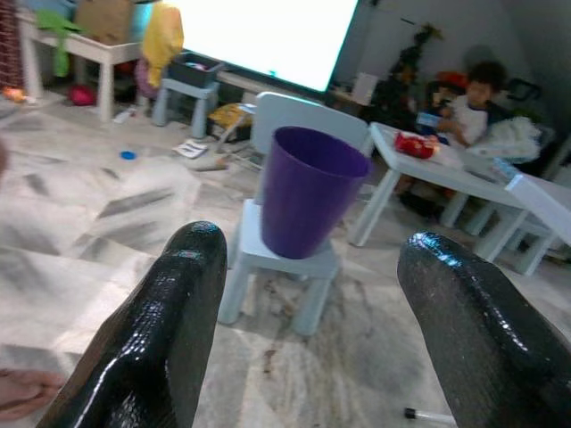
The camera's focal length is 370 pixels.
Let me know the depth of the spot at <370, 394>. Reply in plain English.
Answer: The spot at <370, 394> sits about 106.1 centimeters away.
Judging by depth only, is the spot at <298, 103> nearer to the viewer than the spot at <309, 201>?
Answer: No
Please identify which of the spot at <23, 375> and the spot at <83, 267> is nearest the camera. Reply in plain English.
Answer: Looks like the spot at <23, 375>.
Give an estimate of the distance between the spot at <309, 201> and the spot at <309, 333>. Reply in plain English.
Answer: 50.4 centimeters or so.
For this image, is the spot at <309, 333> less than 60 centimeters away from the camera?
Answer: No
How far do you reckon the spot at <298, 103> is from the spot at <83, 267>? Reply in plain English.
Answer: 84.4 centimeters or so.
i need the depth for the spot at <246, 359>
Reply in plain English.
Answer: Around 103.3 centimeters.
